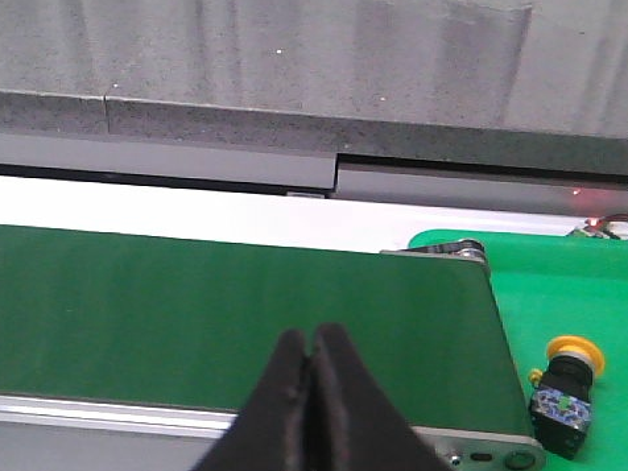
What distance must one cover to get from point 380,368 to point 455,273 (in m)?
0.11

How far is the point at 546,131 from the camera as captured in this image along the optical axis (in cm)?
60.3

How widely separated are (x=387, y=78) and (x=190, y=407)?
447 mm

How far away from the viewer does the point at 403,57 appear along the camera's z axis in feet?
2.44

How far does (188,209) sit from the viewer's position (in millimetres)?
627

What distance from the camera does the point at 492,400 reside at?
368 millimetres

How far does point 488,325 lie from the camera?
418 mm

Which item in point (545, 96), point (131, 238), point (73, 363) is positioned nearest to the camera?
point (73, 363)

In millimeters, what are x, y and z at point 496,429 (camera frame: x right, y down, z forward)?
(96, 102, 352)

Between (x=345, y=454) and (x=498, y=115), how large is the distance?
1.942 ft

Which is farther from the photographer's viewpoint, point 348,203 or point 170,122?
point 348,203

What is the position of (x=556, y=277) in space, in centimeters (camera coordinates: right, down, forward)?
(20.9, 3.6, 57.0)

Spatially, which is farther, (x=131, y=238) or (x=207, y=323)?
(x=131, y=238)

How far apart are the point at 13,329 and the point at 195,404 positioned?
124 millimetres

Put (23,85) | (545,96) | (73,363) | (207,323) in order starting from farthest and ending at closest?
(545,96) → (23,85) → (207,323) → (73,363)

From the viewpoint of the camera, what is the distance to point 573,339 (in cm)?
45.6

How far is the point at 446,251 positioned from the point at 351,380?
404mm

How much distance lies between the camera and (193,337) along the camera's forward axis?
393 millimetres

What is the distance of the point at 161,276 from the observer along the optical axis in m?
0.44

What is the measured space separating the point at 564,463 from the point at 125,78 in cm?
50.3

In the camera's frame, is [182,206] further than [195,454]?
Yes

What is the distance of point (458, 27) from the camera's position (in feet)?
2.82

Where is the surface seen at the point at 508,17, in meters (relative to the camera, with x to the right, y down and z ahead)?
(0.273, -0.306, 0.906)
